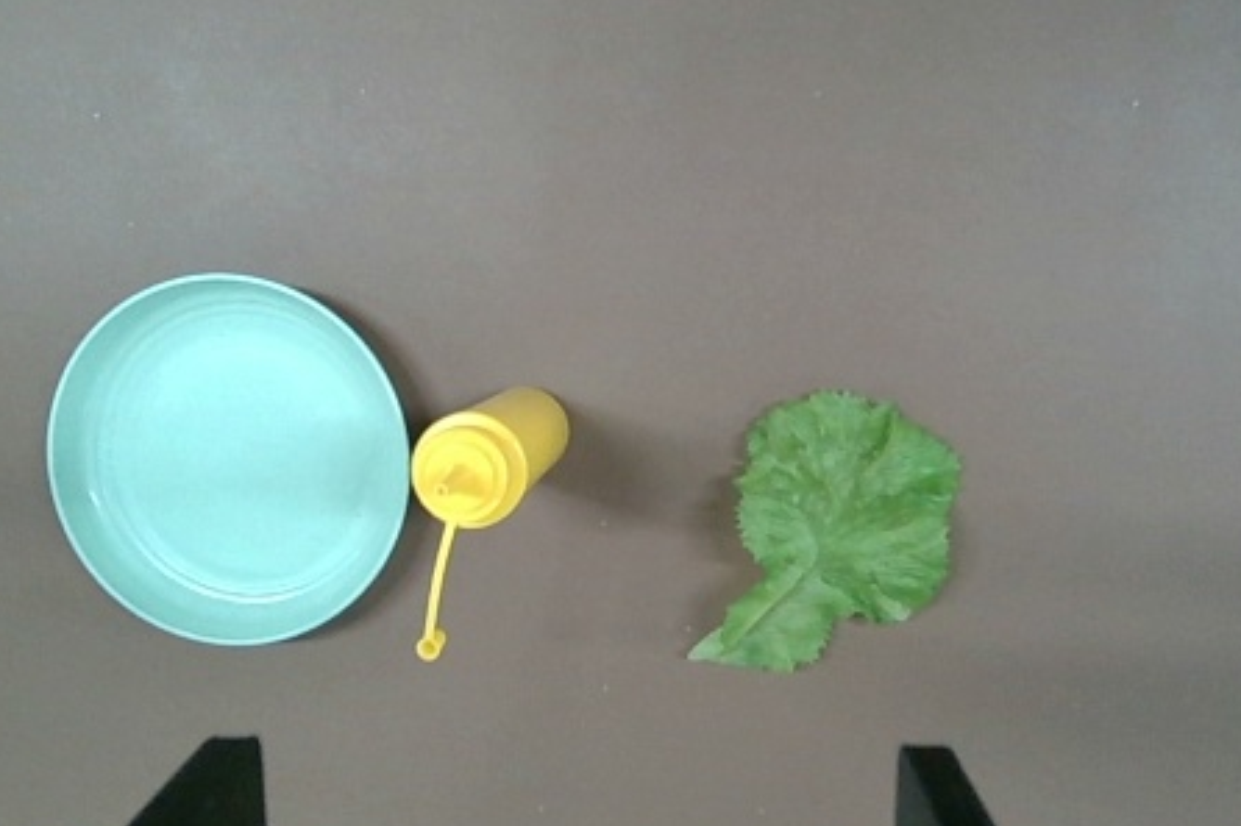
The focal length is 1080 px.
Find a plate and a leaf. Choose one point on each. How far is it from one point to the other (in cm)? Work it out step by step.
Plate: pixel (223, 426), depth ≈ 58.2 cm
Leaf: pixel (850, 485), depth ≈ 55.6 cm
Offset across the image ≈ 33.5 cm
Depth offset = 58.2 − 55.6 = 2.6 cm
Distance = √(offset across the image² + depth offset²) = √(33.5² + 2.6²) = 33.6 cm
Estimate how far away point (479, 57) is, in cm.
56.0
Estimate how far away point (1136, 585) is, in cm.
55.9
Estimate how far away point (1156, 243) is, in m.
0.543
